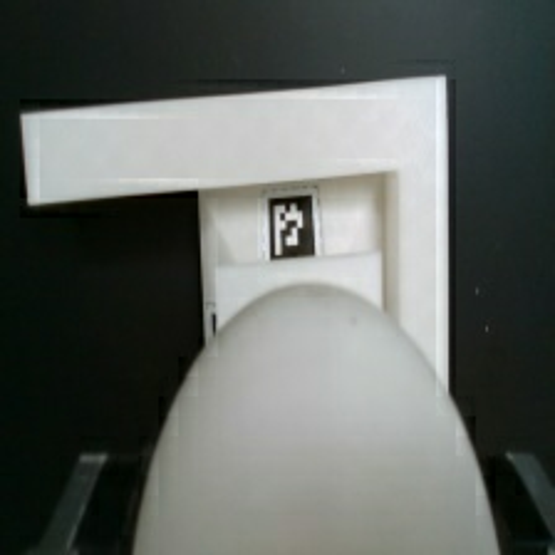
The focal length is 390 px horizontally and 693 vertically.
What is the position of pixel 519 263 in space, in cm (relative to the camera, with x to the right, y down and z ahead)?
(11.7, -0.3, 19.4)

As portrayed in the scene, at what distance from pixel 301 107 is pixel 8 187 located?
0.143 meters

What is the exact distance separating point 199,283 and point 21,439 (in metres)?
0.101

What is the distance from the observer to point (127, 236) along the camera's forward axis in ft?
0.625

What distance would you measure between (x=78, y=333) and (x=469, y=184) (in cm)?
19.6

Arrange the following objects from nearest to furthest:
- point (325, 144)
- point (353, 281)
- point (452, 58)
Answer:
point (353, 281) < point (325, 144) < point (452, 58)

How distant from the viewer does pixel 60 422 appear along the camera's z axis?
0.197 m

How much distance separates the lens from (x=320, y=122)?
6.22 inches

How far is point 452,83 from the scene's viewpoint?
18.7 centimetres

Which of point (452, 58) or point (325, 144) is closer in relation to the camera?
point (325, 144)

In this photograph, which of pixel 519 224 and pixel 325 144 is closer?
pixel 325 144

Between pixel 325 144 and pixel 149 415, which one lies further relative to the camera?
pixel 149 415

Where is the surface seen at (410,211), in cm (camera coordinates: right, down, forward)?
(5.3, -1.4, 16.2)

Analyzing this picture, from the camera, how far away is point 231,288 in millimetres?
129

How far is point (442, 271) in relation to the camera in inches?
6.45

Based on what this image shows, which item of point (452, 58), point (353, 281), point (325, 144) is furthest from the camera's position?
point (452, 58)

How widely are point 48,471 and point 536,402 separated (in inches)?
9.76

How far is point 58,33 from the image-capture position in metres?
0.183

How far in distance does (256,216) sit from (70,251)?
93mm

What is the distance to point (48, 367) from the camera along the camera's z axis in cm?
19.5

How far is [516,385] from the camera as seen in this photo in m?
0.198

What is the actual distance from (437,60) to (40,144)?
0.571 ft

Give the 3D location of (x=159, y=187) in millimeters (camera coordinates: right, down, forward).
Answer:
(-49, -20, 159)
